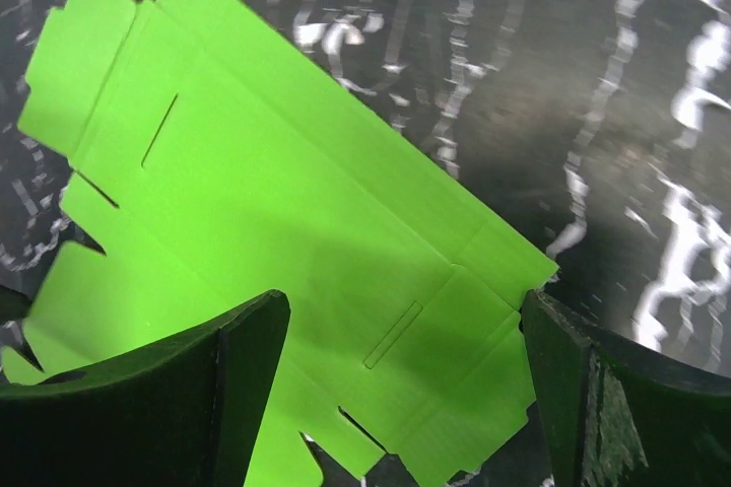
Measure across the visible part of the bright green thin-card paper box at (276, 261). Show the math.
Physical size ≈ 24.7 cm
Opposite edges: (20, 119), (530, 402)
Size in the image = √((530 - 20)² + (402 - 119)²) = 583 px
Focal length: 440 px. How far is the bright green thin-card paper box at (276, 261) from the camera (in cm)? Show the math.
Depth = focal length × physical size / size in the image = 440 × 24.7 / 583 = 18.6 cm
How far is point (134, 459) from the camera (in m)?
0.07
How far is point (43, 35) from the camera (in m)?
0.18
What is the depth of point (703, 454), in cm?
5.7
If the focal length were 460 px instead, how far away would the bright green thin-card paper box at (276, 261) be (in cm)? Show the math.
Depth = focal length × physical size / size in the image = 460 × 24.7 / 583 = 19.5 cm
